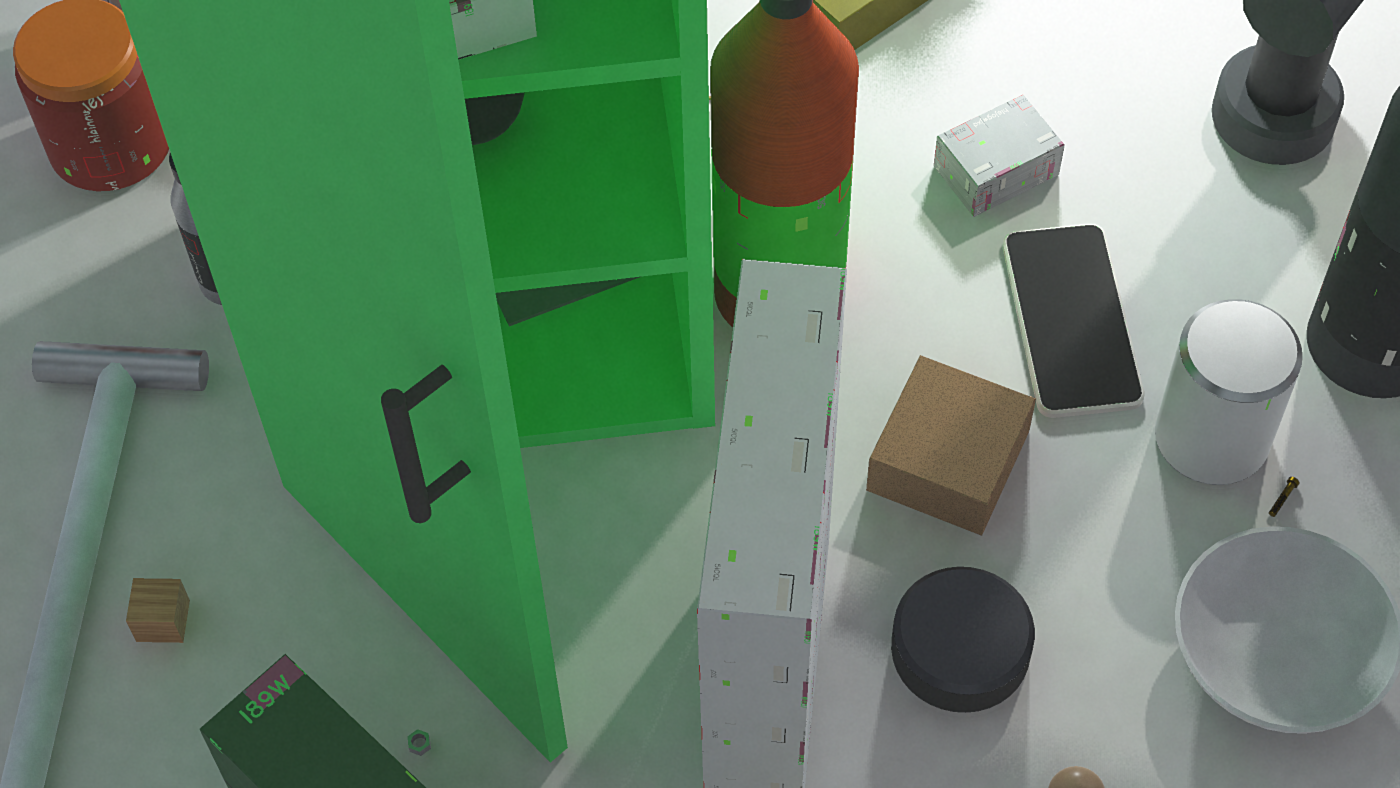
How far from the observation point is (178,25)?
1.076 metres

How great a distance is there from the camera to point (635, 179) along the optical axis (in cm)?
141.2

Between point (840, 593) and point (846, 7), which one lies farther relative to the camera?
point (846, 7)

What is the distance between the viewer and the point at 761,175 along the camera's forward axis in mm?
1426

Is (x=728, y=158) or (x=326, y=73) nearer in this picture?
(x=326, y=73)

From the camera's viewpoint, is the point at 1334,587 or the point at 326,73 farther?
the point at 1334,587

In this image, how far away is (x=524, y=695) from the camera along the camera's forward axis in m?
1.370

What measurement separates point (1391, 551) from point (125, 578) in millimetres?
794

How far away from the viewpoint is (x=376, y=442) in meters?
1.270

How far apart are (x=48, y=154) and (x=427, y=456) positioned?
56.7 centimetres

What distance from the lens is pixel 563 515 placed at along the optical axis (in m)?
1.517

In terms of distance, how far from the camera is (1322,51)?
1.539 metres

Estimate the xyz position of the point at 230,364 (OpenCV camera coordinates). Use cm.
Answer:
(-31.1, -2.0, 158.0)

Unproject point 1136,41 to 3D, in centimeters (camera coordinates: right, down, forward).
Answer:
(31.3, -25.3, 171.1)

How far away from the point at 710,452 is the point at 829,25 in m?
0.305

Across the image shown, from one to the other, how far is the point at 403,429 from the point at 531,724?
367mm

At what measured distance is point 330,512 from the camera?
57.76 inches

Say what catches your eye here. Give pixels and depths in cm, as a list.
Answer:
- can (962, 639): 143.0 cm
